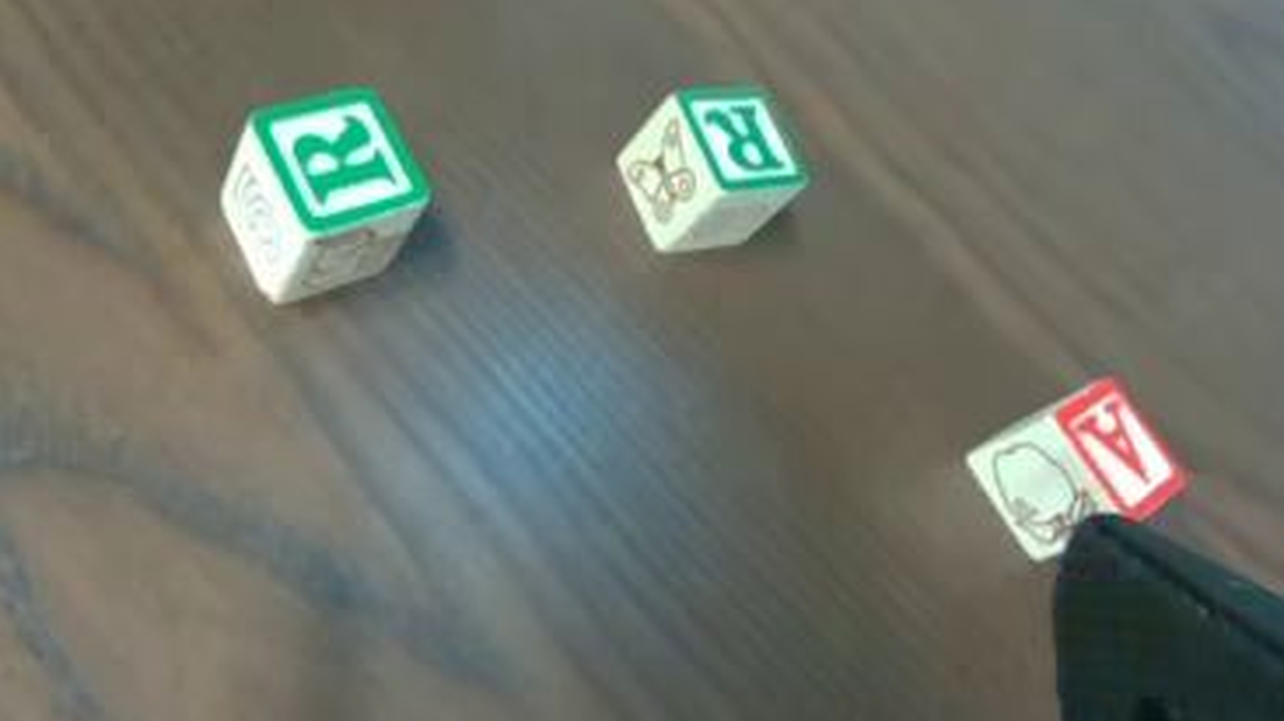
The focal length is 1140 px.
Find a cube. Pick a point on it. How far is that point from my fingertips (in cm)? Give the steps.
Where the fingertips would meet: pixel (484, 614), depth: about 9.5 cm
Cube: pixel (1082, 467), depth: about 26.3 cm
Forward = object depth - fingertip depth = 26.3 - 9.5 = 16.8 cm
Right of the fingertips: about 13.9 cm
Down from the fingertips: about 2.8 cm
Straight-line distance = sqrt(forward^2 + right^2 + down^2) = sqrt(16.8^2 + 13.9^2 + 2.8^2) = 22.0 cm
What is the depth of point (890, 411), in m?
0.288
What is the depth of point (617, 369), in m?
0.263
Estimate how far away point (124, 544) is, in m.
0.202
